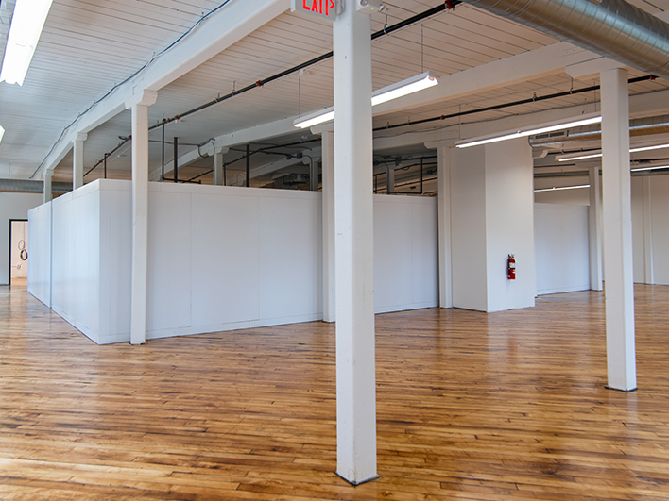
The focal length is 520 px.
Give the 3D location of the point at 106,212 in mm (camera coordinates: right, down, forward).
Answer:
(-3261, -543, 7158)

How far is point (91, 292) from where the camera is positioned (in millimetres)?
7439

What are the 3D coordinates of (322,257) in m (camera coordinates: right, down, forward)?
(-0.23, 0.10, 9.07)

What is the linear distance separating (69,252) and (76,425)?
18.5 ft

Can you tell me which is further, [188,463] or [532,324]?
[532,324]

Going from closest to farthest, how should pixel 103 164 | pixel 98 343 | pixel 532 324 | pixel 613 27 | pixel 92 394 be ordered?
1. pixel 613 27
2. pixel 92 394
3. pixel 98 343
4. pixel 532 324
5. pixel 103 164

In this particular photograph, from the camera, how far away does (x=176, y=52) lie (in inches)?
222

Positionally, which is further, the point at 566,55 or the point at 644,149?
the point at 644,149

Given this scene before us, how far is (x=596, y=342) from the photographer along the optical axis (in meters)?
7.64

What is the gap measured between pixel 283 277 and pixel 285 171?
630 cm

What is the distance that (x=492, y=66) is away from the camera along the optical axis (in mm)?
6471

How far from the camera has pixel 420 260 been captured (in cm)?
1069

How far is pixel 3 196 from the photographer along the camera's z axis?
52.6ft

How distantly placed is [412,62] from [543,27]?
3.15m

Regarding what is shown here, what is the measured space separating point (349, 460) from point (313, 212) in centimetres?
629

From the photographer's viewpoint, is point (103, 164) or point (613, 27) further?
point (103, 164)

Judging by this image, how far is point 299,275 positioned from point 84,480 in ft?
19.8

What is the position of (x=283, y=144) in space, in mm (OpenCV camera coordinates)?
(-1182, -2387, 11472)

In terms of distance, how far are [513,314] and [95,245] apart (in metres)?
7.44

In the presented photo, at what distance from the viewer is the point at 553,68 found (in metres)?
5.84

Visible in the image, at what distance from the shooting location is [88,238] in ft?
24.8

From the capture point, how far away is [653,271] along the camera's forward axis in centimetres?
1614

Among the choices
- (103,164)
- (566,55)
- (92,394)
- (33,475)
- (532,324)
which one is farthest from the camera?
(103,164)
